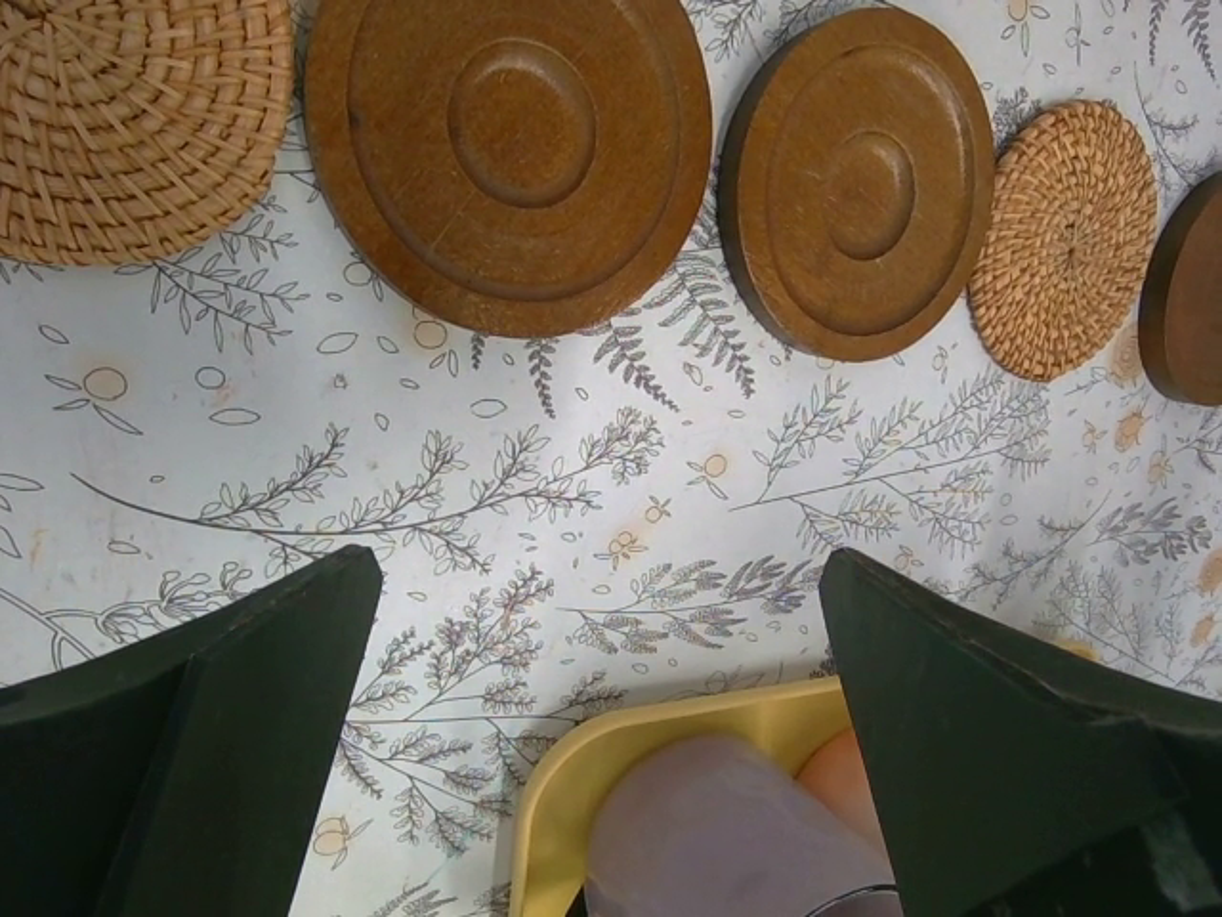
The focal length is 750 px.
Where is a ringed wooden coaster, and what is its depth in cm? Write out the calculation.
Pixel: (1180, 297)
Endpoints: (1179, 205), (1179, 400)
Size in pixels = 400 - 205 = 195 px
Actual size ≈ 8.9 cm
Depth = focal length · actual size / size in pixels = 750 · 8.9 / 195 = 34.2 cm
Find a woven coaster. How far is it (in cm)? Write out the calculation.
Pixel: (1058, 276)
Endpoints: (1033, 379), (1099, 104)
Size in pixels = √((1099 - 1033)² + (379 - 104)²) = 283 px
Actual size ≈ 10.6 cm
Depth = focal length · actual size / size in pixels = 750 · 10.6 / 283 = 28.1 cm
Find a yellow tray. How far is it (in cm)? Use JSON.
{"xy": [787, 721], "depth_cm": 29.6}
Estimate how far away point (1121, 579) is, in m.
0.383
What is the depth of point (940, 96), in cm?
24.4
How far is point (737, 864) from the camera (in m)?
0.218
